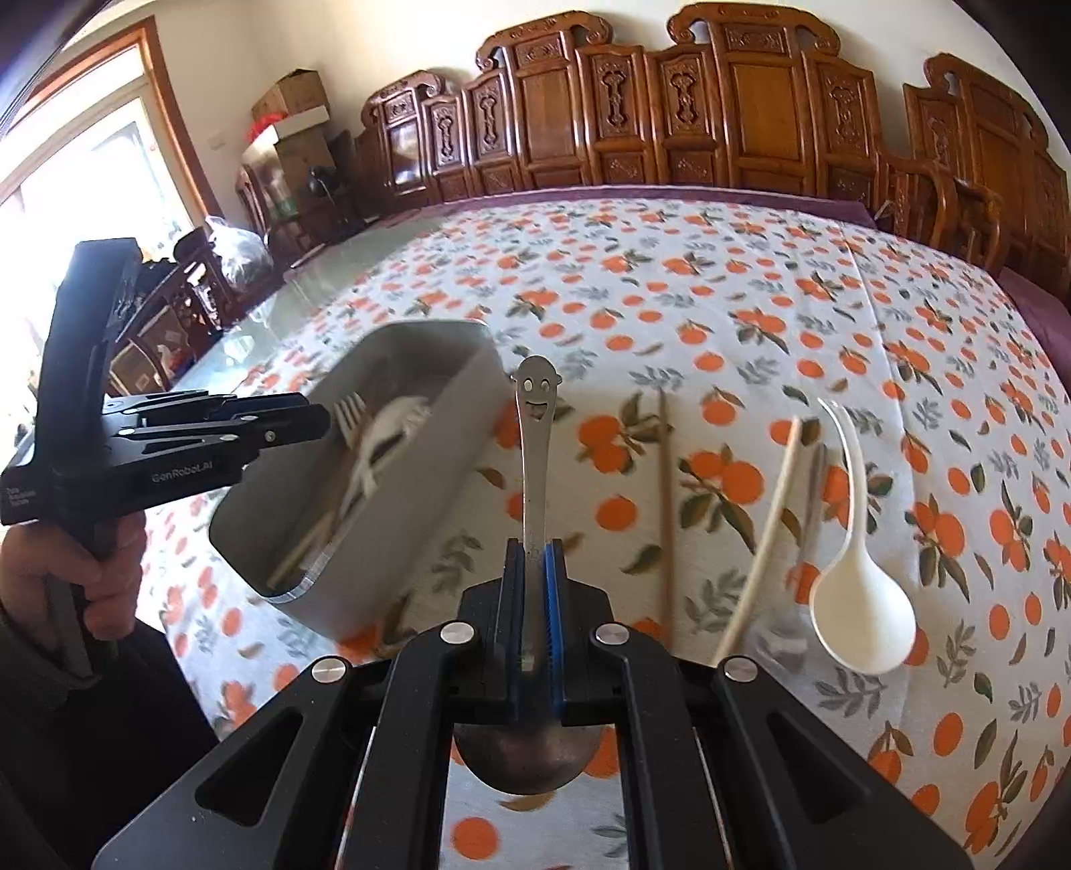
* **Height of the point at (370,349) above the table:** 4 centimeters
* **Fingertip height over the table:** 6 centimeters
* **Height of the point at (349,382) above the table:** 4 centimeters
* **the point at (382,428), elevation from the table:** 2 centimeters
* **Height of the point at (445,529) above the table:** 0 centimeters
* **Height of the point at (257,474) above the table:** 4 centimeters
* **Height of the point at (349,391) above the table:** 3 centimeters
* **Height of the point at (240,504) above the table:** 4 centimeters
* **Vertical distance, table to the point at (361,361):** 4 centimeters
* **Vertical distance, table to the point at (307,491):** 0 centimeters
